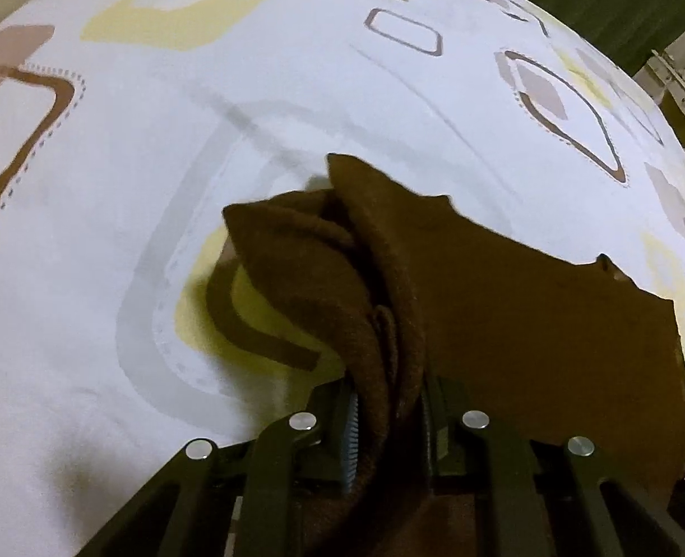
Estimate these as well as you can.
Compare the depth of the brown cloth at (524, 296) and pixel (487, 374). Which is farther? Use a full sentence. Of the two, the brown cloth at (524, 296) and pixel (487, 374), the farther is the brown cloth at (524, 296).
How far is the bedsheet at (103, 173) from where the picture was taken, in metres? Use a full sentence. In this image, the depth of the bedsheet at (103, 173) is roughly 0.181 m.
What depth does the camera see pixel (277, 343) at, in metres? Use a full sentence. In this image, the depth of pixel (277, 343) is roughly 0.173 m.
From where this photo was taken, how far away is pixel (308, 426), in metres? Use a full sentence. From where the picture was taken, pixel (308, 426) is about 0.078 m away.
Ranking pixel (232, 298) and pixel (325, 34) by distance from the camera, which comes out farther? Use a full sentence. Checking pixel (232, 298) against pixel (325, 34), the farther from the camera turns out to be pixel (325, 34).
